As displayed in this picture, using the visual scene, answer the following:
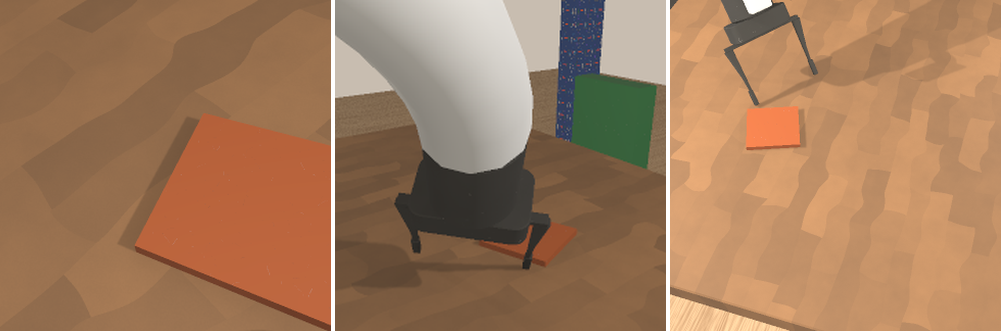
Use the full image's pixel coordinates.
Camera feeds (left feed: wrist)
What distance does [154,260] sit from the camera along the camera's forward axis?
0.159m

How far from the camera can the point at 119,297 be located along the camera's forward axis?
15.0cm

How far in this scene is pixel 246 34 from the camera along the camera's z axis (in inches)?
9.80

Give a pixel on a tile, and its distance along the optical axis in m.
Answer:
[264, 218], 0.163 m

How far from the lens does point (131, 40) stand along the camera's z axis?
0.828 feet

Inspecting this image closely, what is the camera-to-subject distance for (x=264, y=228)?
16.0cm

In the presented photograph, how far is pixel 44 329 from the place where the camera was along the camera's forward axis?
0.143m

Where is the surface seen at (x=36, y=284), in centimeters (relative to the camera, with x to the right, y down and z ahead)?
(-5.6, 5.2, 15.4)

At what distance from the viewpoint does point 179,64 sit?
0.773ft

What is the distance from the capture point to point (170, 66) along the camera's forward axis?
0.772 ft
